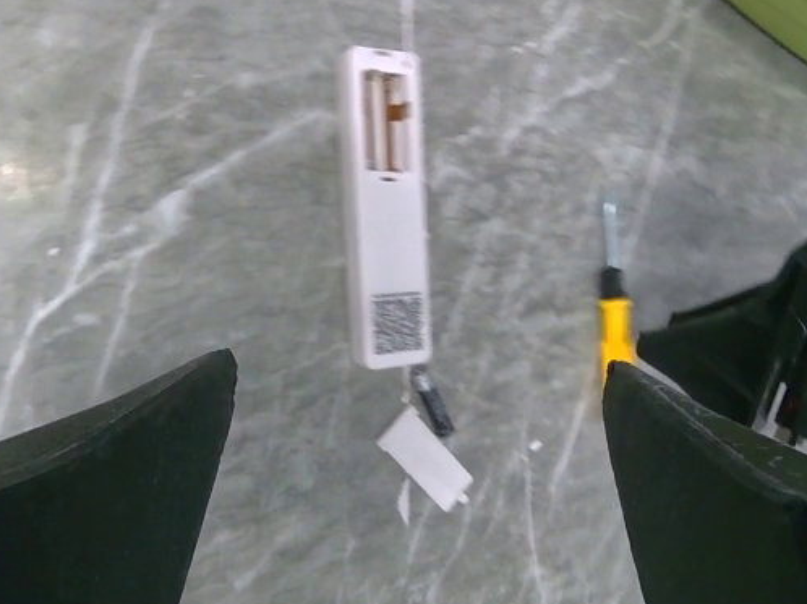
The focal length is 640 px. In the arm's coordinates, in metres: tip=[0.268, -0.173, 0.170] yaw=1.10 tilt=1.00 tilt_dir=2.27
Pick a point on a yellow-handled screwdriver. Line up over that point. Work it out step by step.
Yellow-handled screwdriver: pixel (616, 306)
Going straight down, the gripper lands at: (246, 332)
Gap right in the image ≈ 0.220 m
Gap up in the image ≈ 0.012 m
Image right, in the arm's axes = (cos(yaw), sin(yaw)) = (cos(1.10), sin(1.10)) = (0.454, 0.891)
Image up, in the arm's axes = (-sin(yaw), cos(yaw)) = (-0.891, 0.454)
Move = gap right × image right + gap up × image up = 0.220 × (0.454, 0.891) + 0.012 × (-0.891, 0.454) = (0.089, 0.201) m
Goal = tip + move = (0.268, -0.173) + (0.089, 0.201) = (0.357, 0.028) m
Length of the move = √(0.089² + 0.201²) = 0.220 m
Lined up before moving (within 0.02 m)? 0.220 ≥ 0.02, so no
